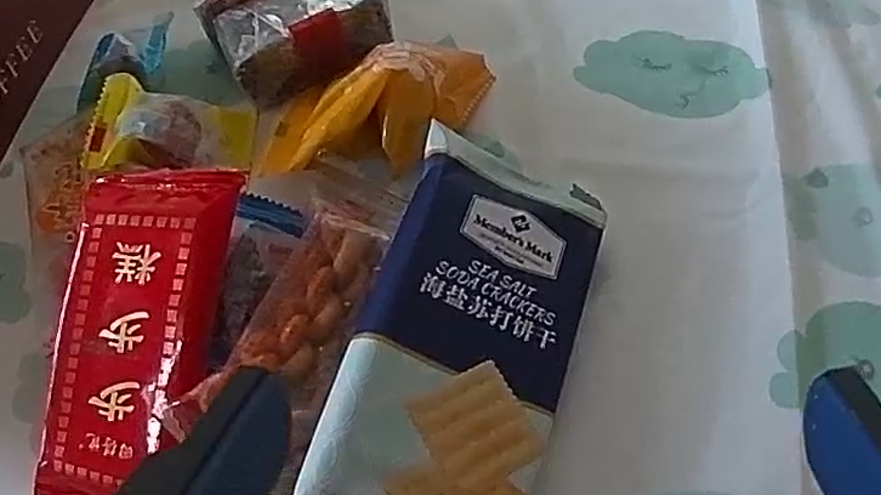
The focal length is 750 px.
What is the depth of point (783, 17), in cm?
29.3
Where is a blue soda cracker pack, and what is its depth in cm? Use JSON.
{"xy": [425, 450], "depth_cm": 16.4}
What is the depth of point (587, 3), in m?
0.299
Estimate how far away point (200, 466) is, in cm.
8.2
